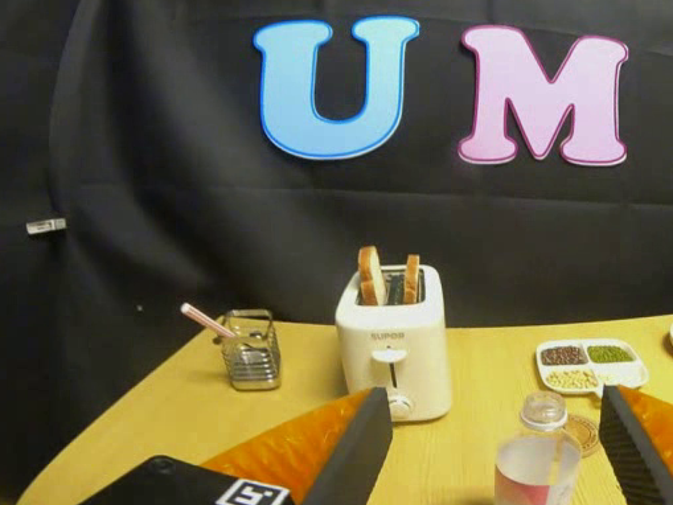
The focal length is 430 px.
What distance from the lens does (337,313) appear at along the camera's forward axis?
465 mm

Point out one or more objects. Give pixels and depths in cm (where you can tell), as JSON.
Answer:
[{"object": "white toaster", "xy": [395, 341], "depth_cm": 43.7}, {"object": "frosted translucent cup", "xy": [536, 487], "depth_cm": 22.0}, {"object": "metal holder", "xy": [251, 349], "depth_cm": 57.5}, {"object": "round brown coaster", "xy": [586, 435]}]

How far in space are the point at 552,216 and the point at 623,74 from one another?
14.88 inches

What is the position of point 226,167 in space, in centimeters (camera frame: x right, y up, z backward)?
(-21.9, 17.5, -80.3)

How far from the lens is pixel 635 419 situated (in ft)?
0.321

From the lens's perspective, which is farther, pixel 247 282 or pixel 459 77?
pixel 247 282

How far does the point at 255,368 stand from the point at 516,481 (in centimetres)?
40.6

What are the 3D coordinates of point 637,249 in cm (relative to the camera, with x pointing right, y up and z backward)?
(61.0, -0.2, -73.2)

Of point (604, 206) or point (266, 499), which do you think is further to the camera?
point (604, 206)

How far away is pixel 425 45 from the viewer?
0.702m

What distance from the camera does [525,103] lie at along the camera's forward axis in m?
0.698

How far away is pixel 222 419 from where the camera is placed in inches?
19.52

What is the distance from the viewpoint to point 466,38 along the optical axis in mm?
686

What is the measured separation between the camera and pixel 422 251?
790 mm

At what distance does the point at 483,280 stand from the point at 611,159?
38.0 cm

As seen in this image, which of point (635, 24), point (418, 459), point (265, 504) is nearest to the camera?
point (265, 504)

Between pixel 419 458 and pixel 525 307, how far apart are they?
0.499 meters

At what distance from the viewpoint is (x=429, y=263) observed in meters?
0.793
